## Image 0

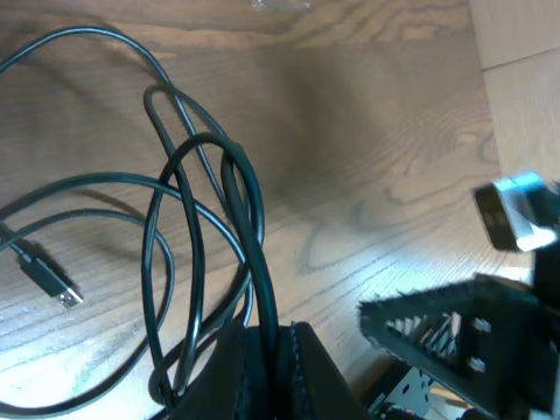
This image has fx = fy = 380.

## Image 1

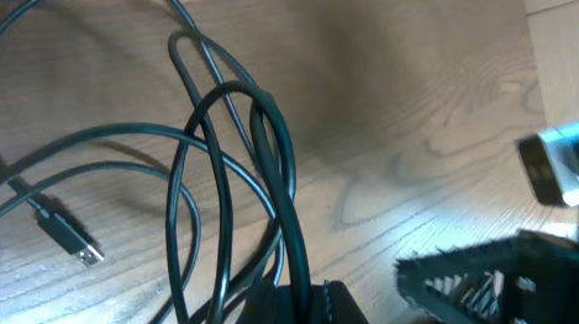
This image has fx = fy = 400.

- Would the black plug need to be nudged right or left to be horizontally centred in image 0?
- Right
